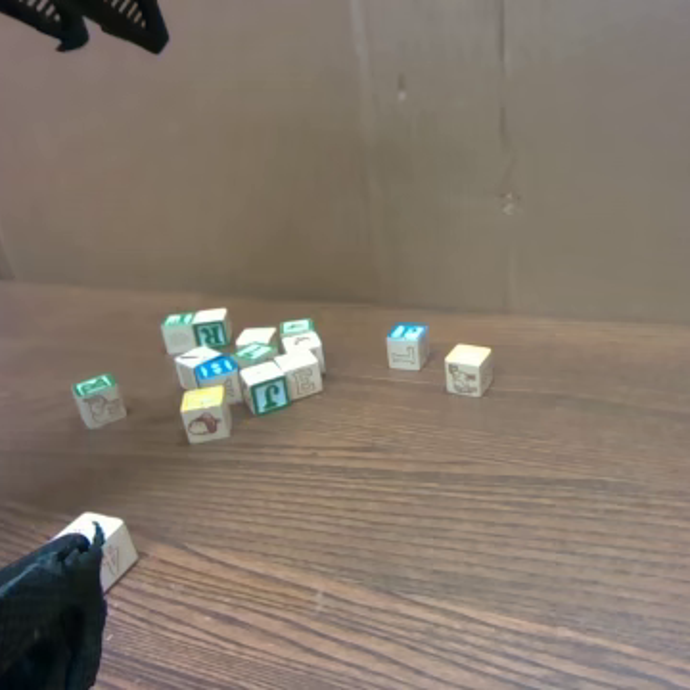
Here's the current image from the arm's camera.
### Can I get the width of the spoon-marked cube at (206,403)? No need to be exact.
about 3 centimeters

